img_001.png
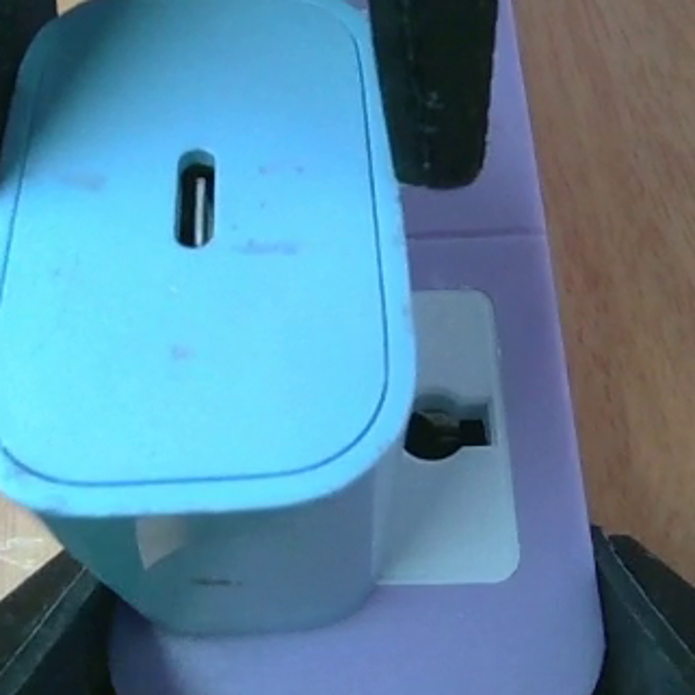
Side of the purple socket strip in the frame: right.
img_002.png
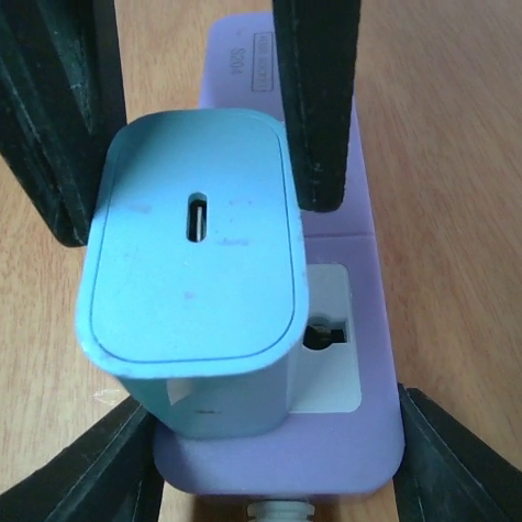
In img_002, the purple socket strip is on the right.
